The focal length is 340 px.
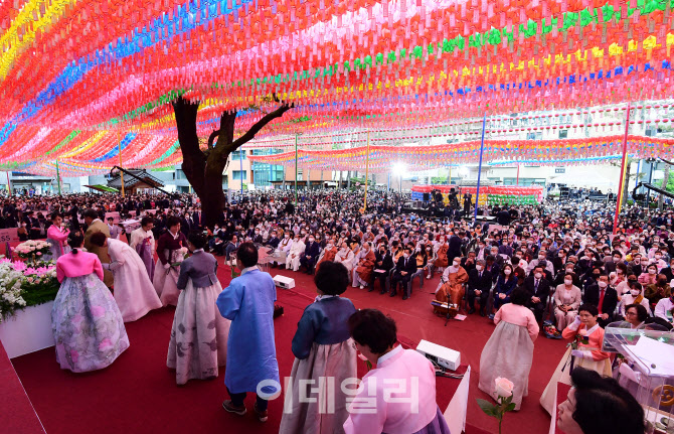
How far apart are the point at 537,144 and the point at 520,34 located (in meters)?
12.1

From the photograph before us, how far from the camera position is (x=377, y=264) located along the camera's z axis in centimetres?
759

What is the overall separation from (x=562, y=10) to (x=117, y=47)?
5.80m

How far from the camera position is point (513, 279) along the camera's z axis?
240 inches

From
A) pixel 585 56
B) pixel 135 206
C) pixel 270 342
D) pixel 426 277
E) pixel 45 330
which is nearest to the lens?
pixel 270 342

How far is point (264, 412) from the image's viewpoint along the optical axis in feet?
10.1

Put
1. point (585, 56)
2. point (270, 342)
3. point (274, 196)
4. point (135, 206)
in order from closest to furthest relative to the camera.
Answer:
point (270, 342) < point (585, 56) < point (135, 206) < point (274, 196)

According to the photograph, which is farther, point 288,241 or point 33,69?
point 288,241

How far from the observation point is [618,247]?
816cm

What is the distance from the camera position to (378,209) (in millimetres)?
19922

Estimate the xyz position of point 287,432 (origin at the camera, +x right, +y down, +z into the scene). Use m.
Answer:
(-0.36, 1.56, 2.43)

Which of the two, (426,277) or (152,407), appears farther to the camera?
(426,277)

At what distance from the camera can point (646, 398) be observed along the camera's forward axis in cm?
227

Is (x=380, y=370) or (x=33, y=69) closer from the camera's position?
(x=380, y=370)

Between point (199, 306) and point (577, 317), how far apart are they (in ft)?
13.2

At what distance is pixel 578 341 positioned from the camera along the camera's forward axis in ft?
10.5

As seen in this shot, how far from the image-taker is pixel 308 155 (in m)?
24.5

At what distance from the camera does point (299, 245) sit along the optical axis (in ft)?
30.4

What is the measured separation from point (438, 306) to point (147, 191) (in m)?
39.5

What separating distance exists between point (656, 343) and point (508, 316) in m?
1.50

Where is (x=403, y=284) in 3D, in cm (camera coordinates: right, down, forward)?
(141, 142, 706)

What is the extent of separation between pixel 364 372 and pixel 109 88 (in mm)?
7560

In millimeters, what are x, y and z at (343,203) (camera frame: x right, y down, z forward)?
(430, -860, 22109)
